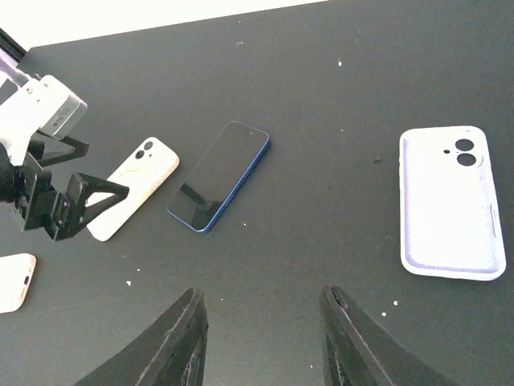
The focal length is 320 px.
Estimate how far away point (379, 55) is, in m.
0.401
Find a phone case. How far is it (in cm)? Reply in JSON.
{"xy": [452, 239], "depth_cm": 27.2}
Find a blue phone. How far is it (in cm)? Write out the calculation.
Position in the image: (233, 156)
Opposite edges: (184, 223), (252, 127)
Span in the image = √((252 − 184)² + (223 − 127)²) = 118 px
Real span ≈ 14.7 cm
Distance from the camera = focal length × real span ÷ span in the image = 320 × 14.7 ÷ 118 = 39.9 cm
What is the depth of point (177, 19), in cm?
61.5
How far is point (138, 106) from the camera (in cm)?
52.0
